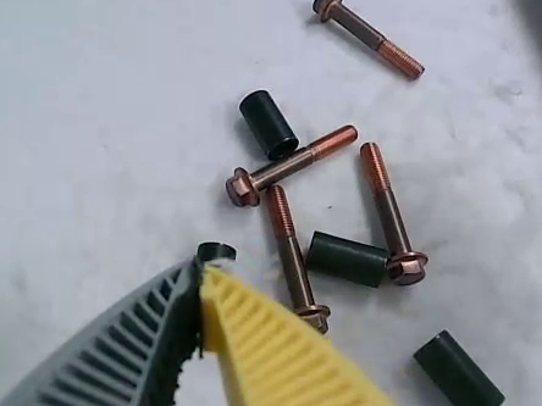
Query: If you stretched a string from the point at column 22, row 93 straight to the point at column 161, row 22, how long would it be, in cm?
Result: About 8.9 cm.
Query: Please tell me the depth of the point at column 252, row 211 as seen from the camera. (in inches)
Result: About 10.5 in from the camera.
